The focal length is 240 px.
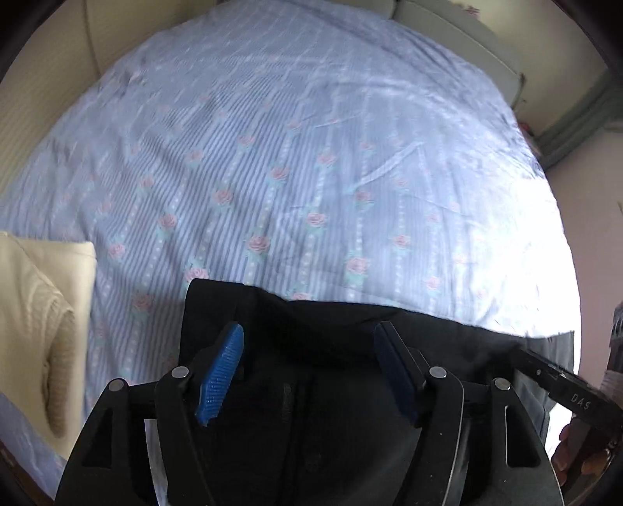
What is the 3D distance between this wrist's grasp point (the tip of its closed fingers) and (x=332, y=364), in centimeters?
7.9

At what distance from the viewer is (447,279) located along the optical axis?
25.3 centimetres

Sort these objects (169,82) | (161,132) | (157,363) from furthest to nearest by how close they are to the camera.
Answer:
(169,82) → (161,132) → (157,363)

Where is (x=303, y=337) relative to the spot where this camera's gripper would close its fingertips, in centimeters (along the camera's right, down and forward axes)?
(-0.4, 2.6, 5.5)

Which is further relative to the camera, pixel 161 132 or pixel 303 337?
pixel 161 132

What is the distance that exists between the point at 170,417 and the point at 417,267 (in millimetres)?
257

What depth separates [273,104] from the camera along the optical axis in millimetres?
282

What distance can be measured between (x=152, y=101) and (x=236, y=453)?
464mm

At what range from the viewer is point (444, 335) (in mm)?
220

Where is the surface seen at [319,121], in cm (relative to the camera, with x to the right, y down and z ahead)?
(1.4, -19.1, 28.6)

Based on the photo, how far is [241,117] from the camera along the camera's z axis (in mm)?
264

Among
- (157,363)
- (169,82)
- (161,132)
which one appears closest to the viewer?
(157,363)

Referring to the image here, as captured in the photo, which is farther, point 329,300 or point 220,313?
point 329,300

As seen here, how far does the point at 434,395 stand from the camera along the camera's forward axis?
0.207ft

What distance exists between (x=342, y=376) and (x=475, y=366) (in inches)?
6.82

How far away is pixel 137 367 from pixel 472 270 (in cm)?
39.6

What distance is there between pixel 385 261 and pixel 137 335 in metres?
0.25

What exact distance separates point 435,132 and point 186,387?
19.56 inches

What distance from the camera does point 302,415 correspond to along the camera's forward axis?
0.17 m

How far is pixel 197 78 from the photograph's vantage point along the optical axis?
28.5 centimetres

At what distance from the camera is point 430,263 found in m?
0.25

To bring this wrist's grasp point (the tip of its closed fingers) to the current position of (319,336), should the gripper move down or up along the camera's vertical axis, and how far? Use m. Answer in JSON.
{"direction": "down", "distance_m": 0.025}

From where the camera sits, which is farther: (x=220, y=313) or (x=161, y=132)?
(x=161, y=132)

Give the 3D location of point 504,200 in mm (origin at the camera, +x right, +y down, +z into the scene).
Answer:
(409, -129, 365)

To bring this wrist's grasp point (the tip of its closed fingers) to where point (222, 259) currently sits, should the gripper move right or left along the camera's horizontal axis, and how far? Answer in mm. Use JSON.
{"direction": "left", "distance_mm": 76}

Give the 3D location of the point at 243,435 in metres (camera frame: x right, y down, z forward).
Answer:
(-0.054, 0.143, 0.154)

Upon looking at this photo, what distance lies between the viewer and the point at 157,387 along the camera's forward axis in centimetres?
6.1
